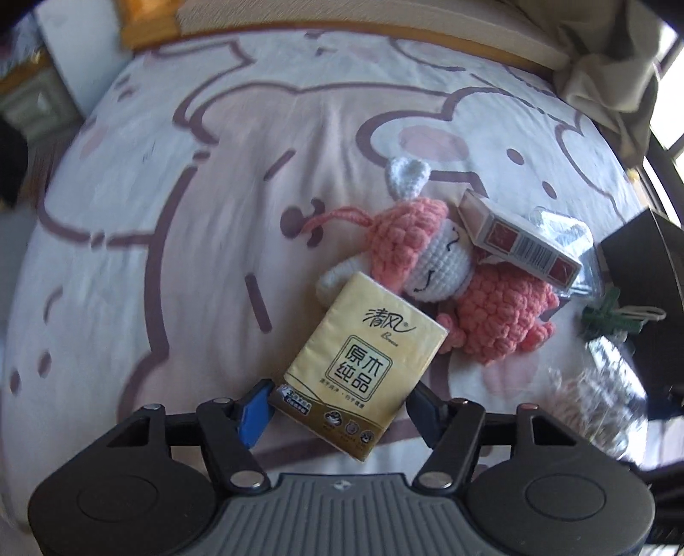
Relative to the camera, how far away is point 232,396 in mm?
157

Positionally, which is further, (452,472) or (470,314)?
(470,314)

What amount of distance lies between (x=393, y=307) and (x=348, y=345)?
0.083 feet

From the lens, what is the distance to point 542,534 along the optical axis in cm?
3.8

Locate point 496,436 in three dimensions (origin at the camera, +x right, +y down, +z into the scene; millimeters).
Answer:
(52, 41, 91)

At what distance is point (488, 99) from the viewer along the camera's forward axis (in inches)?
10.55

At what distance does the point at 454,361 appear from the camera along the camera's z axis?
17.4 cm

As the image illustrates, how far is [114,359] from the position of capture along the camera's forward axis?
15.5 centimetres

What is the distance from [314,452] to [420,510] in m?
0.11

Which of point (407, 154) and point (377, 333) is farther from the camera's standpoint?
point (407, 154)

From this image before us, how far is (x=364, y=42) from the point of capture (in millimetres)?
280

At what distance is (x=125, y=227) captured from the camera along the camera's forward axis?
7.10 inches

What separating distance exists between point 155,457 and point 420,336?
0.11m

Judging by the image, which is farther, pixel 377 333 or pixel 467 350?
pixel 467 350

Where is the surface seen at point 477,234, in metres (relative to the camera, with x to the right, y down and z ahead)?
(0.063, -0.036, 0.135)

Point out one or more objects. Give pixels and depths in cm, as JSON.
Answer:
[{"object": "pink crochet doll", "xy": [449, 278], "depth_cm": 14.7}, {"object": "bedsheet", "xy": [171, 214], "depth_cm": 18.5}, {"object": "tissue pack", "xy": [362, 368], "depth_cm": 13.2}]

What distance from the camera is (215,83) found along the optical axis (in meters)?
0.23

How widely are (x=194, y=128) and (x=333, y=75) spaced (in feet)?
0.47
